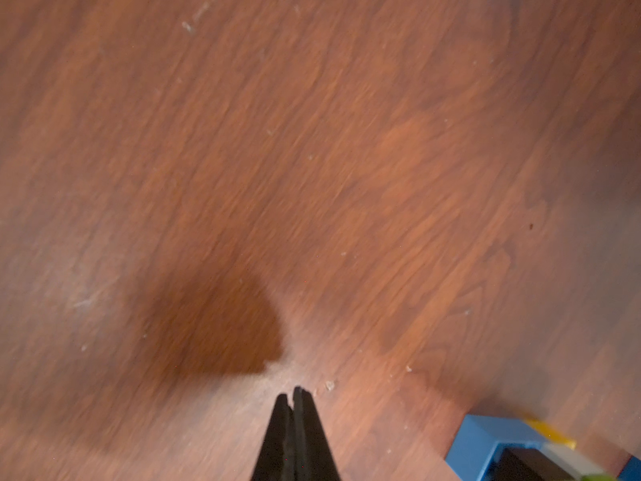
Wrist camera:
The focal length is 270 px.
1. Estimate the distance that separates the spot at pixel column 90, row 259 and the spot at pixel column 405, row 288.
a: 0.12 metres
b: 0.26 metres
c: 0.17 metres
a
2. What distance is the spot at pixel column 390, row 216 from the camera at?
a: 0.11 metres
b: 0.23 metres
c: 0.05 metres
a
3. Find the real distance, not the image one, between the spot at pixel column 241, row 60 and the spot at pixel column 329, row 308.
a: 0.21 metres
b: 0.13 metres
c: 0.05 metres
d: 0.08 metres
d
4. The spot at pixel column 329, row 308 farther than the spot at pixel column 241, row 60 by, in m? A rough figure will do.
0.03 metres.
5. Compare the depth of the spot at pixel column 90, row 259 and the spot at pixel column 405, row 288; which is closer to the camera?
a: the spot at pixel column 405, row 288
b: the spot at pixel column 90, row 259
b
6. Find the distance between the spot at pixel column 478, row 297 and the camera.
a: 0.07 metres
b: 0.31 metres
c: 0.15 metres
c
